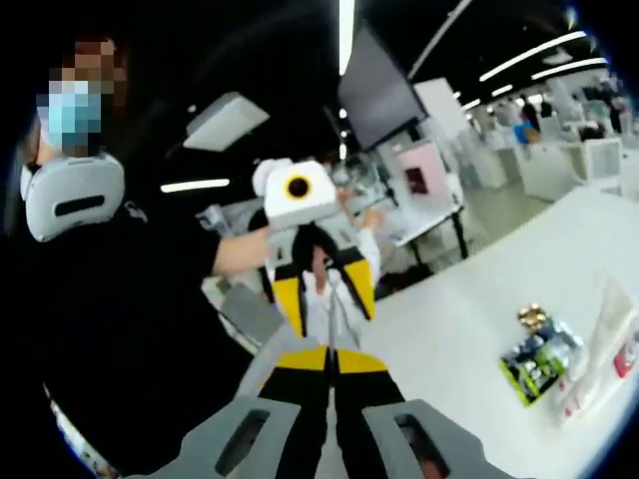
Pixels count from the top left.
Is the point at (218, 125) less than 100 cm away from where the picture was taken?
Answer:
no
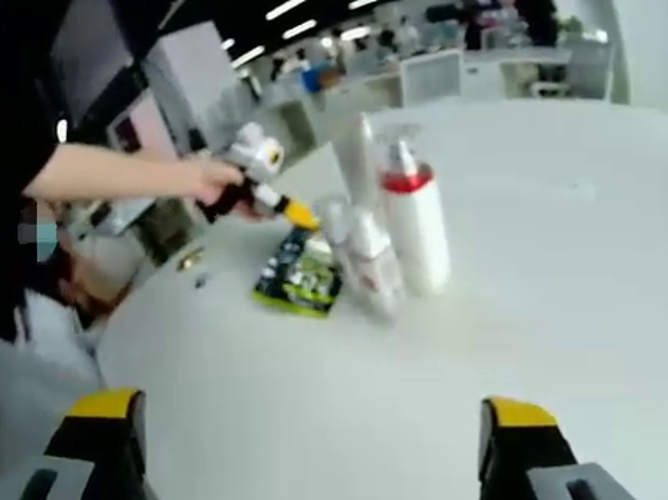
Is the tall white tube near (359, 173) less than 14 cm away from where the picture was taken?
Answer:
no
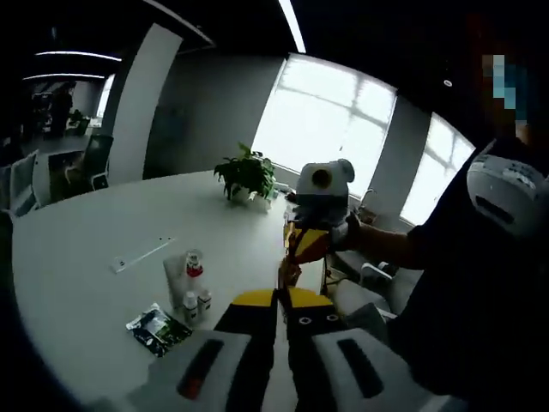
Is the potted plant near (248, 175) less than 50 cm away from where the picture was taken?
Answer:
no
